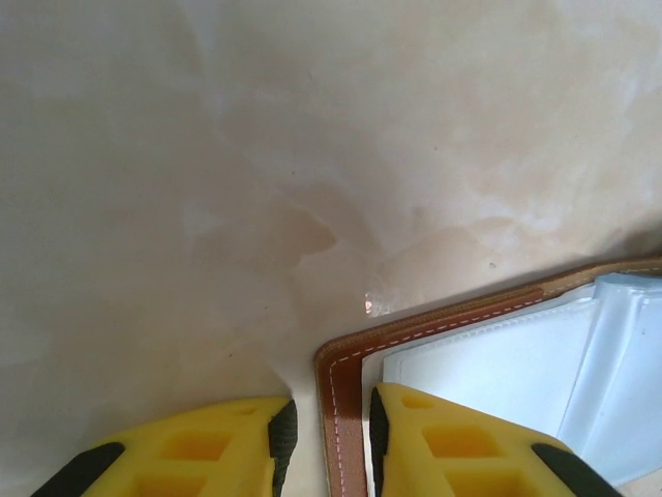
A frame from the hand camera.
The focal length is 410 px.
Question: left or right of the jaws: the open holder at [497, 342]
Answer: right

